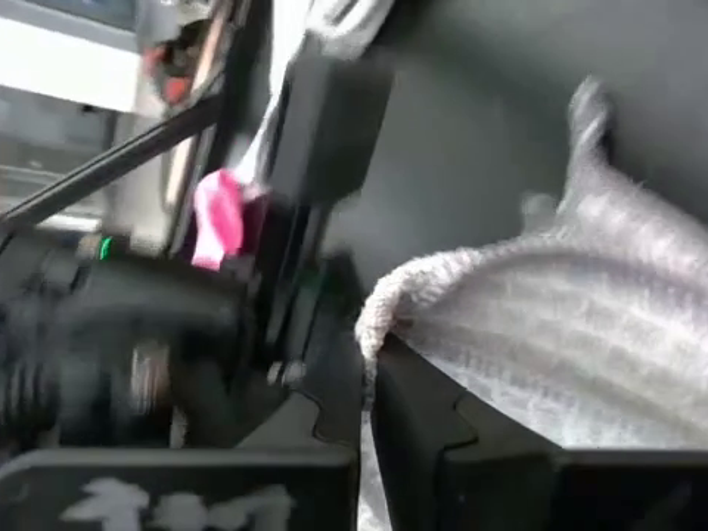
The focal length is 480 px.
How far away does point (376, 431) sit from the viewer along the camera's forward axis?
91 millimetres

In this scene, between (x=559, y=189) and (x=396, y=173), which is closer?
(x=559, y=189)

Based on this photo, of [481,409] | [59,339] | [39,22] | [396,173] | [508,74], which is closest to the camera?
[481,409]

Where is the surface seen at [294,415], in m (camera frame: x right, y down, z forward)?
(-0.008, 0.021, 0.065)

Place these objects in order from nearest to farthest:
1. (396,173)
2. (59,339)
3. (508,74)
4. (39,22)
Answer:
1. (59,339)
2. (508,74)
3. (396,173)
4. (39,22)

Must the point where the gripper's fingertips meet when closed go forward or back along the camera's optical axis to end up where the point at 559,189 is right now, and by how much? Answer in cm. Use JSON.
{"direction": "forward", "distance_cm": 6.8}

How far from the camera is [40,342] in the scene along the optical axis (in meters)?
0.12

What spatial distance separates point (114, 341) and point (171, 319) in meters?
0.02

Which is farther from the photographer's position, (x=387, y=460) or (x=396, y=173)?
(x=396, y=173)

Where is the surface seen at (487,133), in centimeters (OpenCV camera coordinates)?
(5.6, -5.6, 20.8)

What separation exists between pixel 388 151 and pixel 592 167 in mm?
121

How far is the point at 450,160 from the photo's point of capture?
22.6cm

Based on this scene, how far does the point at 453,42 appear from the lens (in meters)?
0.23

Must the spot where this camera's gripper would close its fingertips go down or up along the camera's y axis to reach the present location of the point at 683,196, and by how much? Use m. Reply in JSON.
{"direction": "up", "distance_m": 0.039}

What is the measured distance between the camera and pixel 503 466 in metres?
0.05

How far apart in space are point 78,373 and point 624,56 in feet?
0.62

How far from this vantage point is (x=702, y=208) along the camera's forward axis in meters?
0.14

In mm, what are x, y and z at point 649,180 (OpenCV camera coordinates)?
(90, -26, 152)

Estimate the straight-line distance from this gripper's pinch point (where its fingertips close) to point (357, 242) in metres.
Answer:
0.18

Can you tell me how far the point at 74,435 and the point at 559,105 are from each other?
189mm

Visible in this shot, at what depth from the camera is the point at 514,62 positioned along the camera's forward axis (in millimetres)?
199

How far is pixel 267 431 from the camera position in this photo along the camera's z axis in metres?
0.06

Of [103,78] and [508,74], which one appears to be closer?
[508,74]

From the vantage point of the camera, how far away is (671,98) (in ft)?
0.49

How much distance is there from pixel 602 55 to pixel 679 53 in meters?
0.03

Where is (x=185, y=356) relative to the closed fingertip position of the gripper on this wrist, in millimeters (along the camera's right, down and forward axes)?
(-48, 6, 18)
